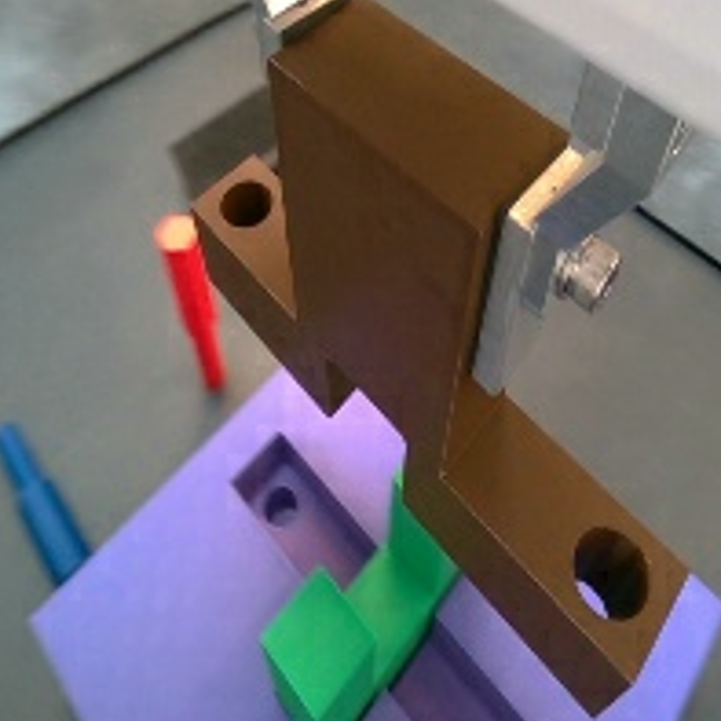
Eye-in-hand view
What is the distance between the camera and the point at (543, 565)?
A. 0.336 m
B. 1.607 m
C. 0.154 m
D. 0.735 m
C
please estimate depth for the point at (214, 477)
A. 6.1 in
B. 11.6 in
B
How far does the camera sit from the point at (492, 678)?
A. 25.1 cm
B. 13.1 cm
A
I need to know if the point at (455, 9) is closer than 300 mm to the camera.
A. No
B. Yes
A
